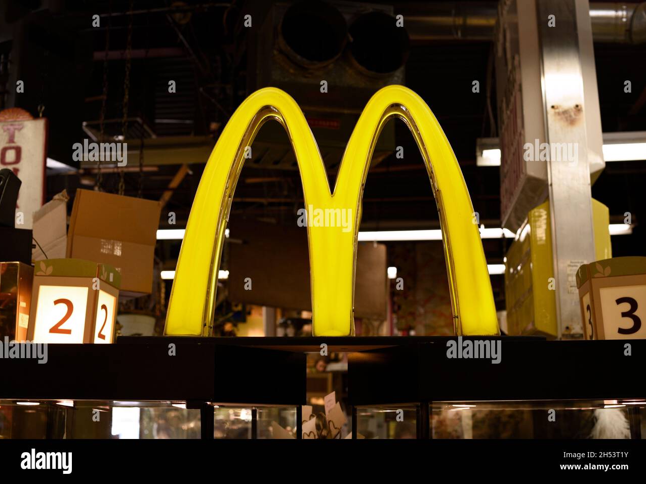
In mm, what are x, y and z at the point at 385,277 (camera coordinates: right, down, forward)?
(692, 396, 7319)

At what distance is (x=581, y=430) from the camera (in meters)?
1.81

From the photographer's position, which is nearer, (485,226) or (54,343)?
(54,343)

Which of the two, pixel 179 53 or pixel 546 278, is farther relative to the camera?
pixel 179 53

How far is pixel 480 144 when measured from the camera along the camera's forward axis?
5.14 m

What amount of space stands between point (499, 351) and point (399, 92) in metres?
0.76

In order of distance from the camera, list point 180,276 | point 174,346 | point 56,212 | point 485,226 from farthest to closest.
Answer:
point 485,226 > point 56,212 > point 180,276 > point 174,346

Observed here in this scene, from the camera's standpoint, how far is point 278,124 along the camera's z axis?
3.94 meters

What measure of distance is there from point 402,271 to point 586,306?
10.9m

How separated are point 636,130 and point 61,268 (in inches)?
329

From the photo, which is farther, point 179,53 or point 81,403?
point 179,53

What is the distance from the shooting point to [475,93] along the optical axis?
7.71 meters

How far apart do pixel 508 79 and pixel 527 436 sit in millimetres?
3129

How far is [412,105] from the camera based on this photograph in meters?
1.74

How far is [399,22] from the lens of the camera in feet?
12.2

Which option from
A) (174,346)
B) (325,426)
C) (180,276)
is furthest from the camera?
(325,426)

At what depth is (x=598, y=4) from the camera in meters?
4.59

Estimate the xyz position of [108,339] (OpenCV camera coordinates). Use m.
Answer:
(-0.68, 0.31, 2.10)

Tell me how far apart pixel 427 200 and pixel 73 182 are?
19.7ft

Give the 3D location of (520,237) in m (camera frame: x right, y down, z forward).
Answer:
(1.15, -0.03, 3.82)

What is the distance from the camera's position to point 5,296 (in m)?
1.70

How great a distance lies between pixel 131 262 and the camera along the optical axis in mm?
2814

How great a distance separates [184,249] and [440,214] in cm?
66
